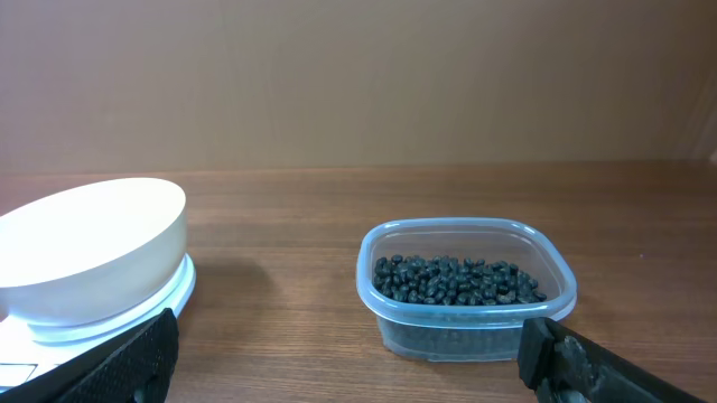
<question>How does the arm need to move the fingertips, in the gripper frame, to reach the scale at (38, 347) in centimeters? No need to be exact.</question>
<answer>26 cm left, 16 cm down, 14 cm forward</answer>
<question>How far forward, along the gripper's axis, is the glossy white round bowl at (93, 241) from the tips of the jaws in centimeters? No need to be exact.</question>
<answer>roughly 25 cm</answer>
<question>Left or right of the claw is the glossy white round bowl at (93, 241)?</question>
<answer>left</answer>
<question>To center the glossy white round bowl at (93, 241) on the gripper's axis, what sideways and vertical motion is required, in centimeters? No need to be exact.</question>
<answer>27 cm left, 12 cm down</answer>
